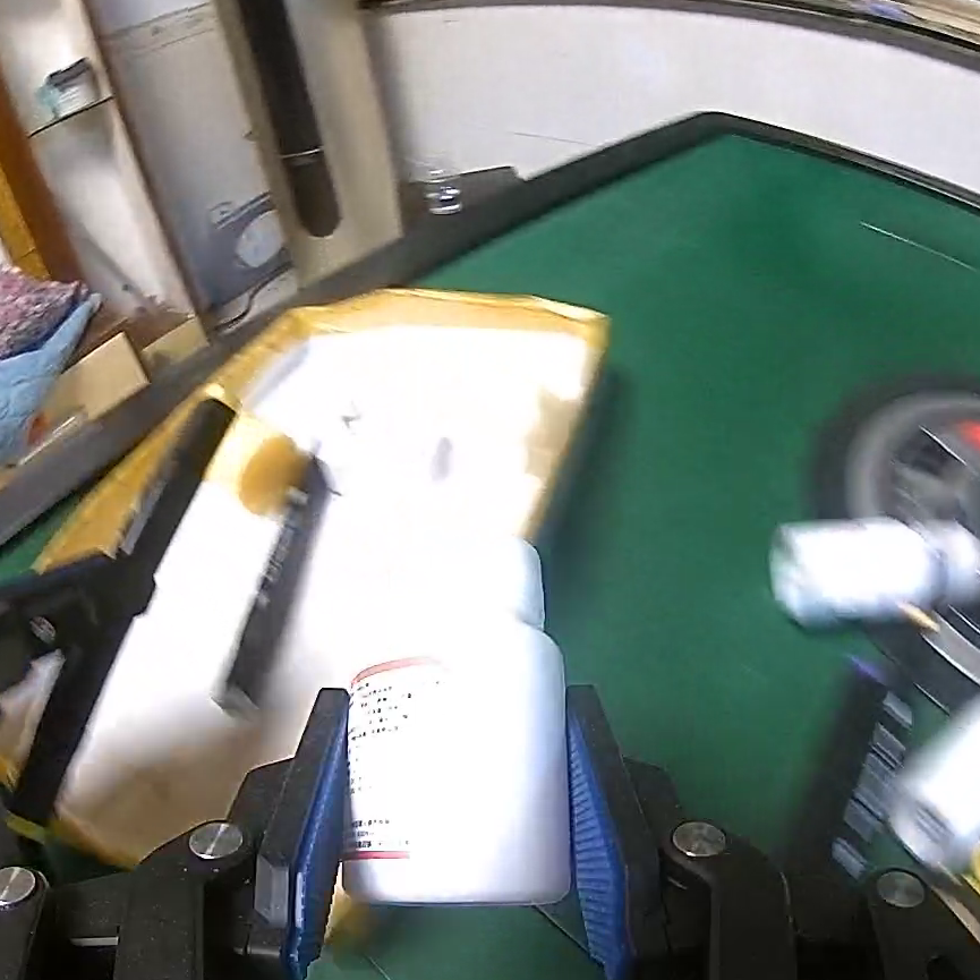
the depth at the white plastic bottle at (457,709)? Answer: 9.3 cm
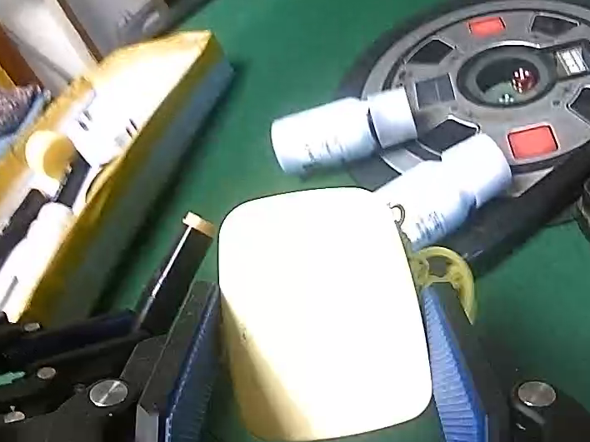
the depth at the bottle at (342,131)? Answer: 26.9 cm
